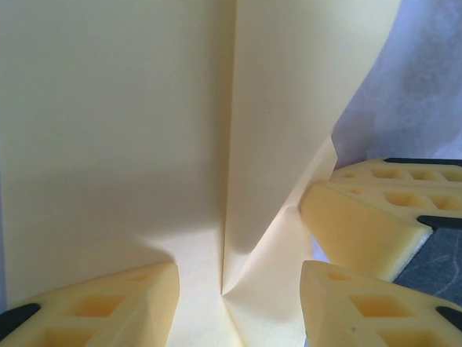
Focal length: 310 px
[request] Give the horizontal offset in the image from the fingertips to the paper at (117, 64).
[reply] Left by 2.3 centimetres.
